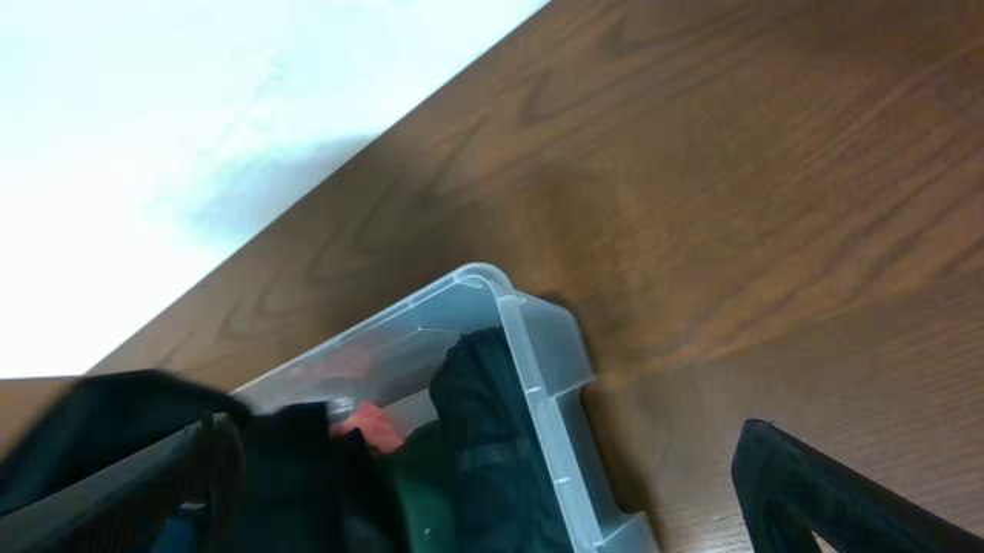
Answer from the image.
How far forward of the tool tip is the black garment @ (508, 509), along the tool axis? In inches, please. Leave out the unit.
7.1

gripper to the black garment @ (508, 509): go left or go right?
right

